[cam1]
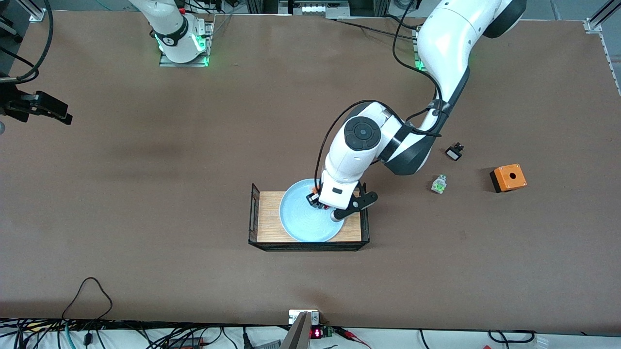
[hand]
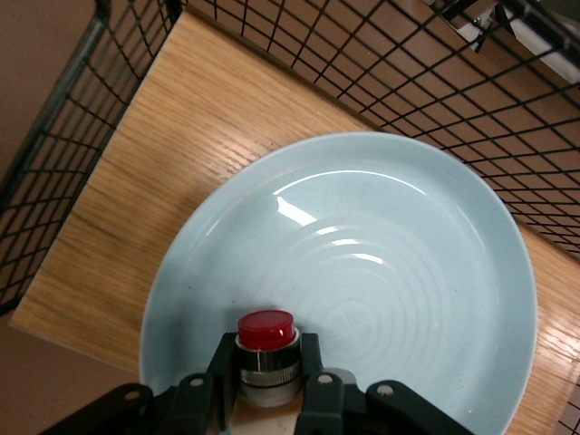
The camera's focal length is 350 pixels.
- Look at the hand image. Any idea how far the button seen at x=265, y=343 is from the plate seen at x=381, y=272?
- 6.8 centimetres
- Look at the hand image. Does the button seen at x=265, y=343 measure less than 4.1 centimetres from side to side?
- Yes
